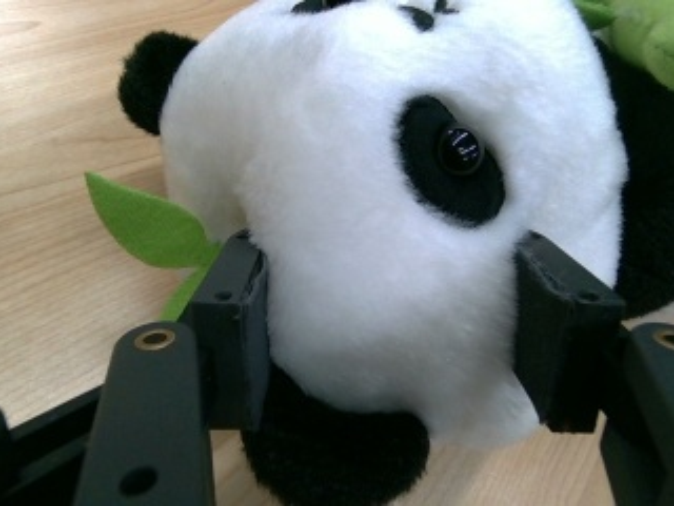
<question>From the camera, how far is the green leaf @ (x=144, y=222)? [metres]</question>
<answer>approximately 0.134 m</answer>
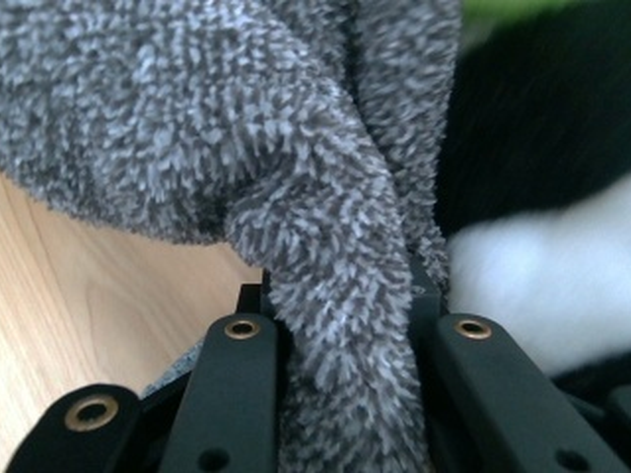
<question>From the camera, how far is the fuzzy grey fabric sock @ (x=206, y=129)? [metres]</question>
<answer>approximately 0.072 m</answer>
